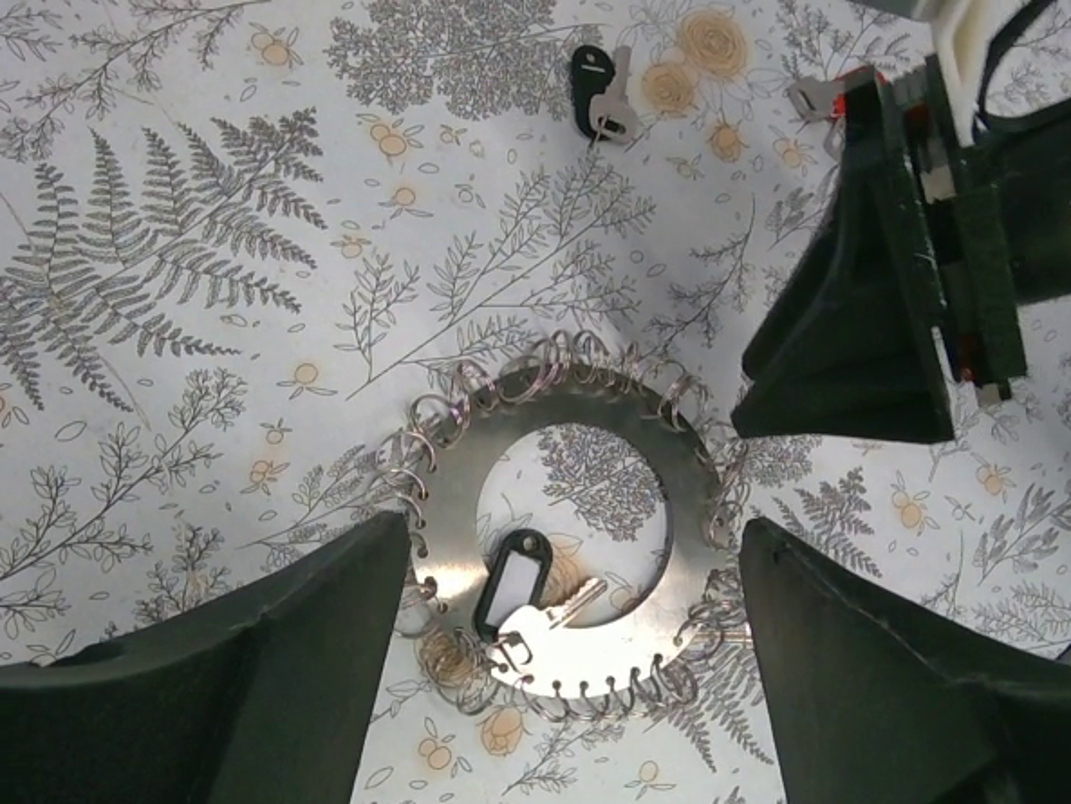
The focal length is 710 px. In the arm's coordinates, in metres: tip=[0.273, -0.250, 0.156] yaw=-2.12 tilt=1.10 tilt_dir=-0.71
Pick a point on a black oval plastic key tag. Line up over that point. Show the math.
Black oval plastic key tag: at (524, 559)
Where the gripper would land: (461, 557)
Error right in the image ≈ 0.025 m
Error up in the image ≈ 0.000 m
Image right, in the arm's axes = (cos(yaw), sin(yaw)) = (cos(-2.12), sin(-2.12)) = (-0.522, -0.853)
Image up, in the arm's axes = (-sin(yaw), cos(yaw)) = (0.853, -0.522)
Move = error right × image right + error up × image up = 0.025 × (-0.522, -0.853) + 0.000 × (0.853, -0.522) = (-0.013, -0.021) m
New position = tip + move = (0.273, -0.250) + (-0.013, -0.021) = (0.260, -0.271) m
Distance to move = √((-0.013)² + (-0.021)²) = 0.025 m
Lined up before the move (within 0.02 m)? 0.025 ≥ 0.02, so no
